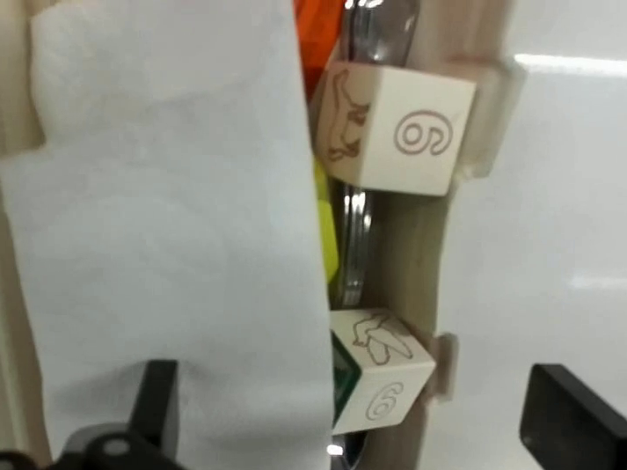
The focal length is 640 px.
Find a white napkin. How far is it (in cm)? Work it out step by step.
Location: (158, 201)
Opposite edges: (21, 281), (319, 247)
Span in pixels = sqrt((319 - 21)^2 + (281 - 247)^2) = 300 px
True span: about 7.1 cm
Depth = focal length * true span / span in pixels = 640 * 7.1 / 300 = 15.1 cm
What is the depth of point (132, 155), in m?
0.146
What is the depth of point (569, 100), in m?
0.207
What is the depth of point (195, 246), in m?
0.152
